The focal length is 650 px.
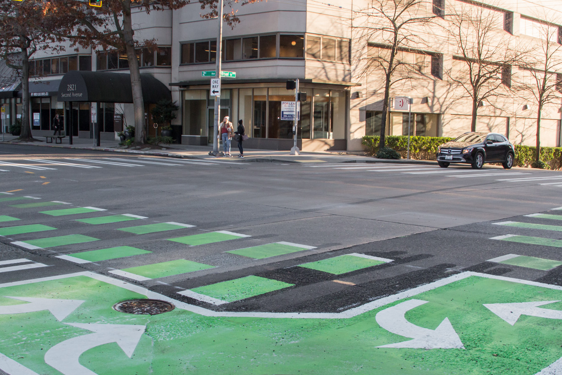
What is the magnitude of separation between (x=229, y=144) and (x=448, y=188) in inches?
629

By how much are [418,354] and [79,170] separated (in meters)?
19.7

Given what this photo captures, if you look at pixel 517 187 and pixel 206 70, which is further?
pixel 206 70

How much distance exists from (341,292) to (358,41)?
113 feet

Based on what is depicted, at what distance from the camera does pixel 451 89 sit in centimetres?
4702

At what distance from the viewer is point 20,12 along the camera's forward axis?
3770cm

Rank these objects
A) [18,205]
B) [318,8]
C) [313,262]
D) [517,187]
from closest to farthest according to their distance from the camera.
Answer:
[313,262], [18,205], [517,187], [318,8]

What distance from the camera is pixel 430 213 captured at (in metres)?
13.7

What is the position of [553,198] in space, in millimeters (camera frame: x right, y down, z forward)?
(7206, 304, 17421)

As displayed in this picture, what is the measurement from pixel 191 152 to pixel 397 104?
11.2 metres

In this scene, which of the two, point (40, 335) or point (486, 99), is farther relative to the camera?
point (486, 99)

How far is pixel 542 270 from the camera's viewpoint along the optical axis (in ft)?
28.4

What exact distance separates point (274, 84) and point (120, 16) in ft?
54.1

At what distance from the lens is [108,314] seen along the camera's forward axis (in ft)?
21.1

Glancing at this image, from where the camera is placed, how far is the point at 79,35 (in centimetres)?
3960

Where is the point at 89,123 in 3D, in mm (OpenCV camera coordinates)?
(-15069, -5035, 51301)

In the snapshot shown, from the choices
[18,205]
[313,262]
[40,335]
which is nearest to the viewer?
[40,335]

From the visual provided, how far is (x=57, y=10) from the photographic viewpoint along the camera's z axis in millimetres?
35049

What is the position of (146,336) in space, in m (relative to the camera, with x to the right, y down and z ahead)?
(-1.21, 1.34, 5.77)

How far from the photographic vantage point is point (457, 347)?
5.64 metres

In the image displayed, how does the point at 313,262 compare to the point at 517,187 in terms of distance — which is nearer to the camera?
the point at 313,262

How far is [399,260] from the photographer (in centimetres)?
906

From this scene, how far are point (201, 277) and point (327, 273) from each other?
158 cm
